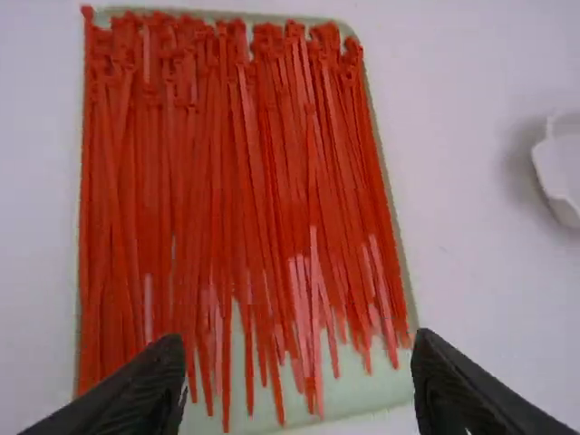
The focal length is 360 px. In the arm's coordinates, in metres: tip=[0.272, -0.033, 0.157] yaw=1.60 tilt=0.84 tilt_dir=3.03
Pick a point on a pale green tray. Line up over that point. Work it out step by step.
Pale green tray: pixel (366, 399)
Spot straight below the gripper: (260, 355)
Offset right in the image ≈ 0.086 m
Offset up in the image ≈ -0.034 m
Image right, in the arm's axes = (cos(yaw), sin(yaw)) = (cos(1.60), sin(1.60)) = (-0.029, 1.000)
Image up, in the arm's axes = (-sin(yaw), cos(yaw)) = (-1.000, -0.029)
Move = offset right × image right + offset up × image up = 0.086 × (-0.029, 1.000) + (-0.034) × (-1.000, -0.029) = (0.032, 0.087) m
Goal = tip + move = (0.272, -0.033) + (0.032, 0.087) = (0.304, 0.054) m
Length of the move = √(0.032² + 0.087²) = 0.093 m
Already lined up (within 0.02 m)? 0.093 ≥ 0.02, so no
